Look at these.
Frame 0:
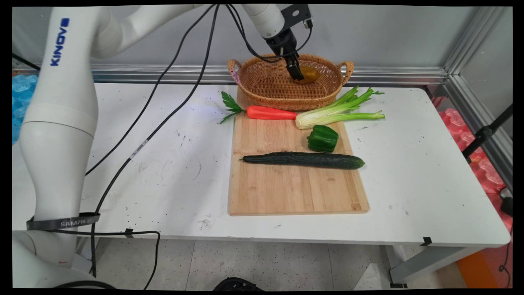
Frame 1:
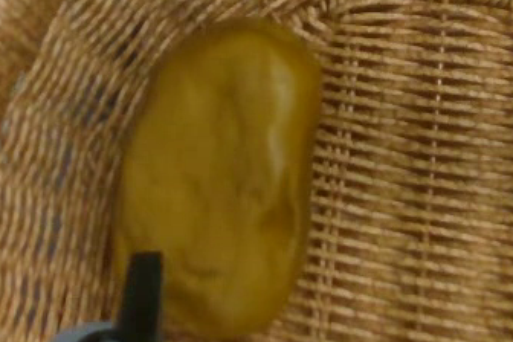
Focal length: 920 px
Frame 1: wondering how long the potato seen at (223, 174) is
3.5in
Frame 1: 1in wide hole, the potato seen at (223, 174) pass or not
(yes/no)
No
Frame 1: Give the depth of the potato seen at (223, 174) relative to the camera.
9.7in
